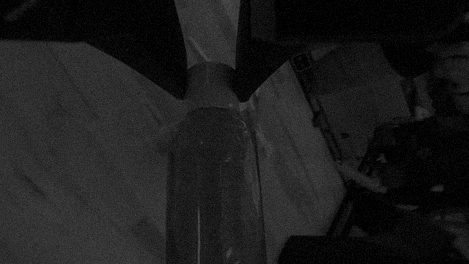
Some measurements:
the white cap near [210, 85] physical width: 19 mm
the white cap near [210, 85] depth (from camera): 91 mm
